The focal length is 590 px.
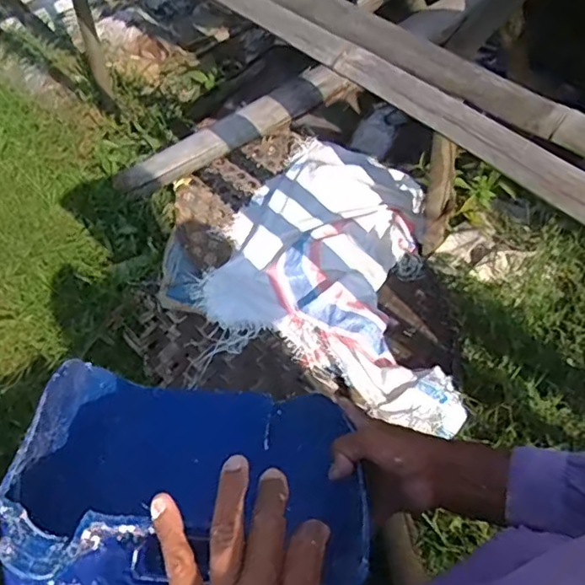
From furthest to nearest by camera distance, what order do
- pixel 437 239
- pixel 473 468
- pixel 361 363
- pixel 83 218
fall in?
1. pixel 83 218
2. pixel 437 239
3. pixel 361 363
4. pixel 473 468

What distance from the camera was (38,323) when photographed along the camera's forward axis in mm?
1467

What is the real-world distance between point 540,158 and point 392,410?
0.707 meters

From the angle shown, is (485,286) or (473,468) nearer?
(473,468)

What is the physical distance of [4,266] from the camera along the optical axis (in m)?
1.516

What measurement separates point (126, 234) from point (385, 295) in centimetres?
64.8

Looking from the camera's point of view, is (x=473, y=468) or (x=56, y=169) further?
(x=56, y=169)

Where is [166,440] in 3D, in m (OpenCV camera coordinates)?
(-0.143, 0.168, 0.667)

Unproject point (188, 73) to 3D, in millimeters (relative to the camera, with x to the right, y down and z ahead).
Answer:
(-335, -704, 1887)

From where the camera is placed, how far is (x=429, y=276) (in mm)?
1389

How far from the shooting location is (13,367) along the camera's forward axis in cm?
144.3

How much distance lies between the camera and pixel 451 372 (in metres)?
1.217

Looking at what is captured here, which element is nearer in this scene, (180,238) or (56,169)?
(180,238)

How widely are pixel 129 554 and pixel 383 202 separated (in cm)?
113.8

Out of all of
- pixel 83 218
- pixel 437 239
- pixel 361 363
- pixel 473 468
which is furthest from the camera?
pixel 83 218

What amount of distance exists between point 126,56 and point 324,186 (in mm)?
1023

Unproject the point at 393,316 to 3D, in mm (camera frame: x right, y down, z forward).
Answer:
(231, 55, 1342)

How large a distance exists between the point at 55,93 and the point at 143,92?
0.271m

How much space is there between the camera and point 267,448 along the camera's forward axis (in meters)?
0.669

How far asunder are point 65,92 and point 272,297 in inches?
41.57

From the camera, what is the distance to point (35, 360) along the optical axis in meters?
1.382

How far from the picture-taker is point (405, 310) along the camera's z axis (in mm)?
1359

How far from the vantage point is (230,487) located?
1.196ft
